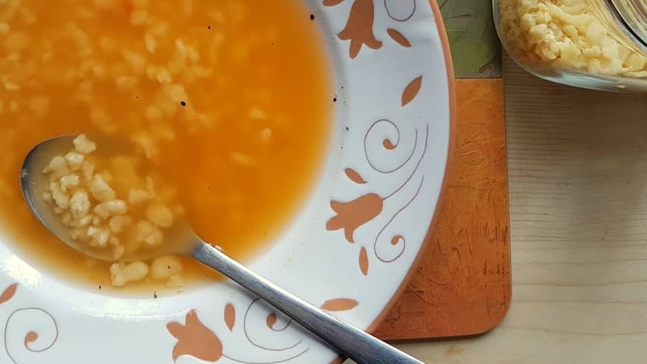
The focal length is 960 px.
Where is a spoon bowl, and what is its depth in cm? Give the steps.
Position in the image: (62, 232)
Edge pixels: (22, 162), (188, 254)
Span in pixels = sqrt((188 - 22)^2 + (254 - 162)^2) = 190 px
True span ≈ 7.1 cm
Depth = focal length * true span / span in pixels = 960 * 7.1 / 190 = 35.9 cm
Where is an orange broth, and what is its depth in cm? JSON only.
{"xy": [96, 86], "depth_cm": 36.4}
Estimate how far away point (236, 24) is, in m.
0.366
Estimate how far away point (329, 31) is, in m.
0.359
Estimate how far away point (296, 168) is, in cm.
36.2
